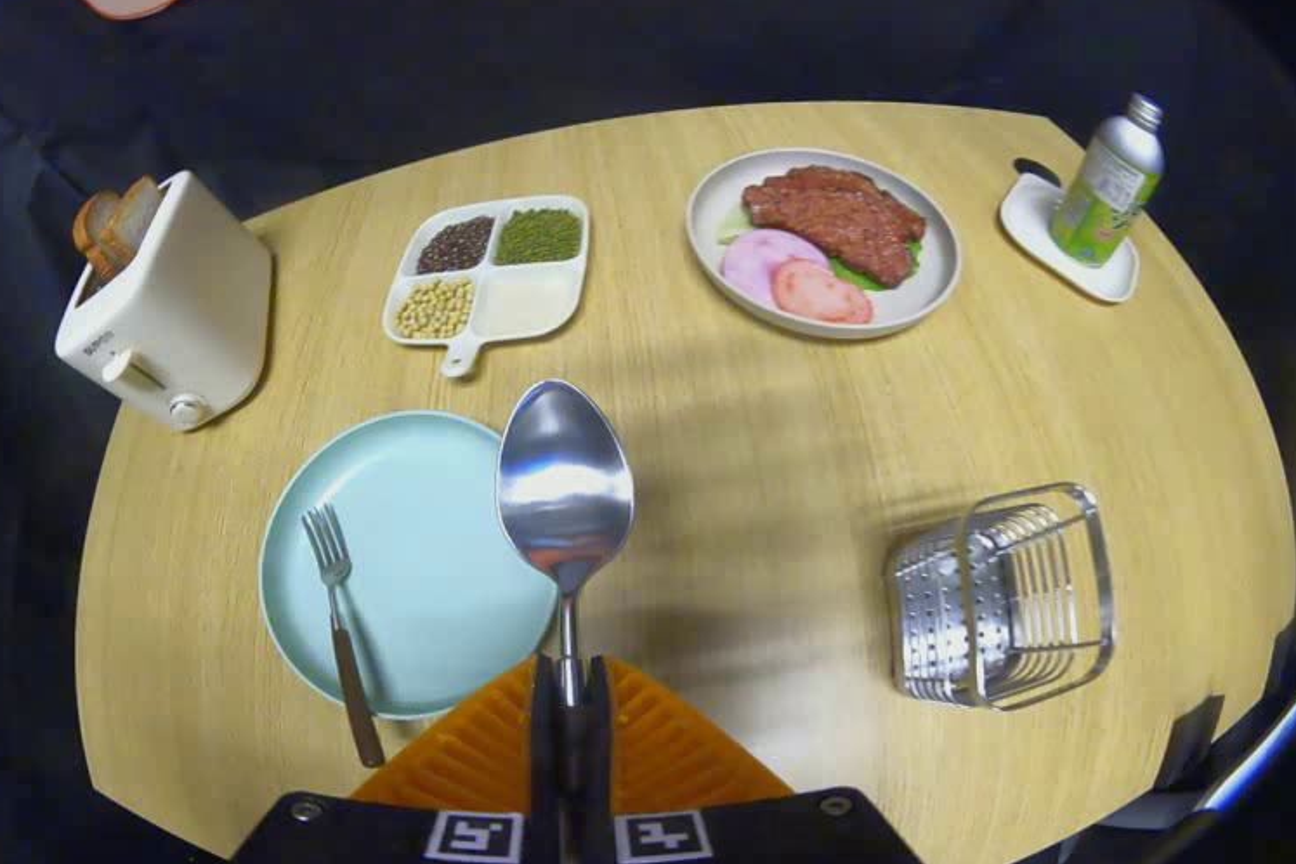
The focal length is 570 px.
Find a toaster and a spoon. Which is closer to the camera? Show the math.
Toaster: at (162, 328), depth ≈ 33.8 cm
Spoon: at (562, 467), depth ≈ 16.0 cm
Depths: 16.0 < 33.8
Closer to the camera: spoon
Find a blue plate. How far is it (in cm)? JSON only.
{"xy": [446, 602], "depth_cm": 32.4}
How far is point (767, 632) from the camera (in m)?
0.280
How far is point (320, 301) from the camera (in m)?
0.499
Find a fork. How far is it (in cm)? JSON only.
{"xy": [323, 528], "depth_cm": 36.0}
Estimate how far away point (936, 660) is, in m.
0.224
